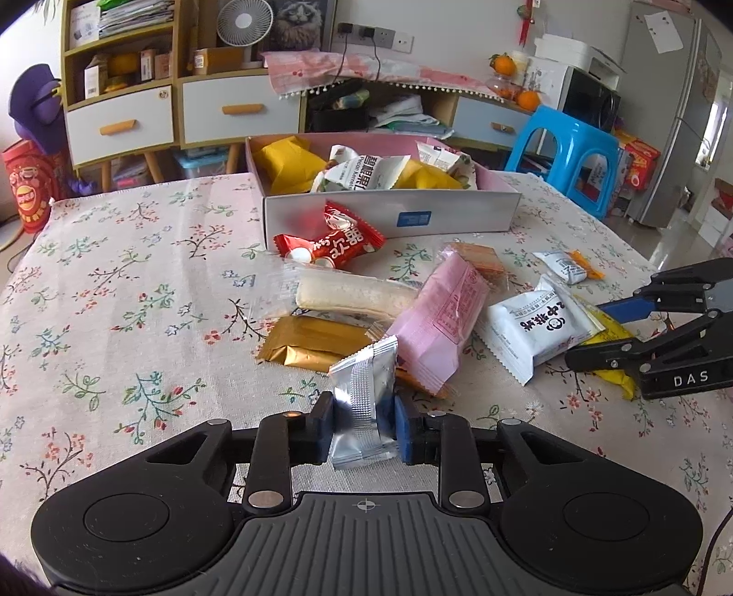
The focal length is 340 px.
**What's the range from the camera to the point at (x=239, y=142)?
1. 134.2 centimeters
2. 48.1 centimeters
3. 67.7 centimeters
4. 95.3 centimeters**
4. 95.3 centimeters

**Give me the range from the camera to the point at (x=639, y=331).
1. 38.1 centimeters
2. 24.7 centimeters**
2. 24.7 centimeters

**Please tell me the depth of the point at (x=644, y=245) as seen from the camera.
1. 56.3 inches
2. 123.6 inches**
1. 56.3 inches

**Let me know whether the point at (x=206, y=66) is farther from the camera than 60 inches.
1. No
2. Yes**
1. No

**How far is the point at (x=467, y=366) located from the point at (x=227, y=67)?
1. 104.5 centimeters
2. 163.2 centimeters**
1. 104.5 centimeters

